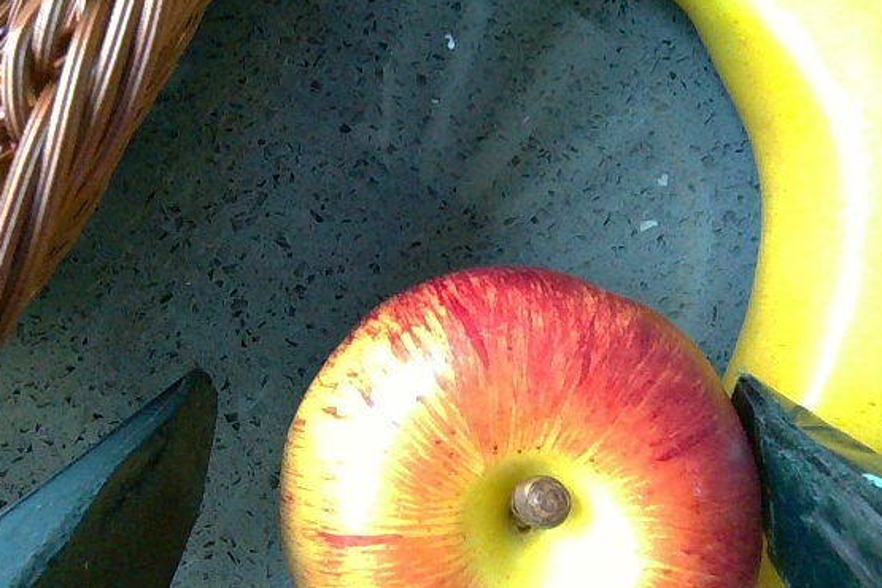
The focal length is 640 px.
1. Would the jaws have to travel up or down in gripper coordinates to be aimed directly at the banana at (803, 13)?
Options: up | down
up
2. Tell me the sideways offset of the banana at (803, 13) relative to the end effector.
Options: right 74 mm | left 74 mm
right 74 mm
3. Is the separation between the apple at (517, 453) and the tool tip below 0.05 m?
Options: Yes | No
Yes
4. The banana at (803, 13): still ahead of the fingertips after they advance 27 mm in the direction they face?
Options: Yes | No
Yes
